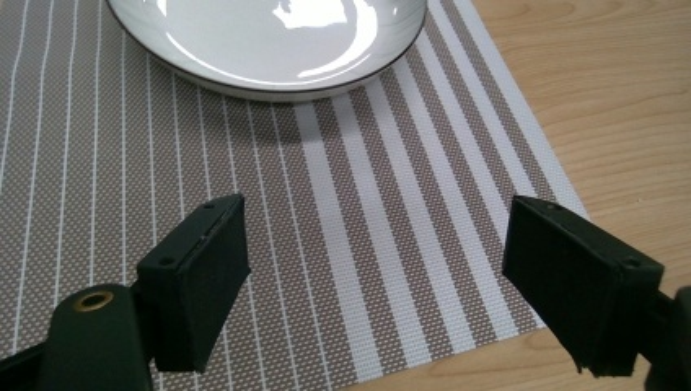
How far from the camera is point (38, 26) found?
0.653 feet

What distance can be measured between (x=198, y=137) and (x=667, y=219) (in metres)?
0.27

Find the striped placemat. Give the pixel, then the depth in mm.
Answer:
(343,269), 166 mm

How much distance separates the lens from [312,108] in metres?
0.20

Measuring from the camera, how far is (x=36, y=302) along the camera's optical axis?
14.3cm

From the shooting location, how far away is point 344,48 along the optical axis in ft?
0.73

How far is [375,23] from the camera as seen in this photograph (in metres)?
0.23

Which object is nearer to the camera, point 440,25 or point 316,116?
point 316,116

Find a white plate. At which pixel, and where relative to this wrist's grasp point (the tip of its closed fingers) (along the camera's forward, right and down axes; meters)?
[269, 41], offset (0.102, -0.056, -0.102)

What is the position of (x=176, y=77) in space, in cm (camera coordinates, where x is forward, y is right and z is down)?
(19.8, -9.5, -6.7)

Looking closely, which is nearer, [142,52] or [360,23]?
[142,52]

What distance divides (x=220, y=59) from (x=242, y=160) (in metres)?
0.06

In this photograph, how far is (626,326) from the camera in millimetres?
64

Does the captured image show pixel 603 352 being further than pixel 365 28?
No

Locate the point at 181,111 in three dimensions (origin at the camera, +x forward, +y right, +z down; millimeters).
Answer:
(189, -88, -45)

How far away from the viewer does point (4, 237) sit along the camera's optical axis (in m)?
0.15

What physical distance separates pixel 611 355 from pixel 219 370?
13.3 cm

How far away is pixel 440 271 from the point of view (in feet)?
0.57

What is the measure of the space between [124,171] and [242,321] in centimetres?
9.3
